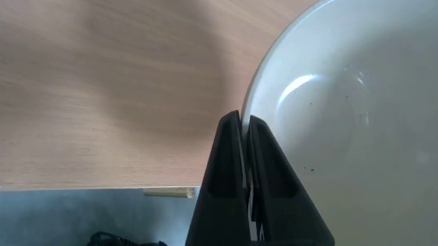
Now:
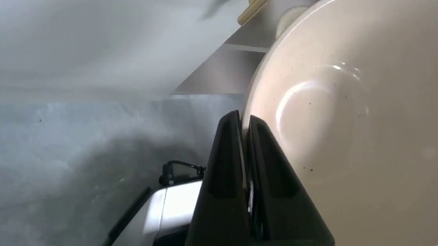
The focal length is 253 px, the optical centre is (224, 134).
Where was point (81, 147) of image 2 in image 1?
[16, 213]
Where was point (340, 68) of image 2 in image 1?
moved
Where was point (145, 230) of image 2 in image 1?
out of view
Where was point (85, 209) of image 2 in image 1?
out of view
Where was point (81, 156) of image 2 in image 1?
[14, 222]
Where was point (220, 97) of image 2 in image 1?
hidden
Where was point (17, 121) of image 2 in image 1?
out of view
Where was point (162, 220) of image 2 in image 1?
out of view
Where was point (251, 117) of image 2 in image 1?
on the gripper
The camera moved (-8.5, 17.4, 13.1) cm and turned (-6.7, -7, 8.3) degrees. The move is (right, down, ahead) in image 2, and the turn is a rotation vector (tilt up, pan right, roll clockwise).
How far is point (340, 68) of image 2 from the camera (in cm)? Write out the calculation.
Same point in image 1: it moved, so can't triangulate
Depth ≈ 15.8 cm
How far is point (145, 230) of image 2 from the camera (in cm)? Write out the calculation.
Same point in image 1: out of view, so can't triangulate
Depth ≈ 48.8 cm
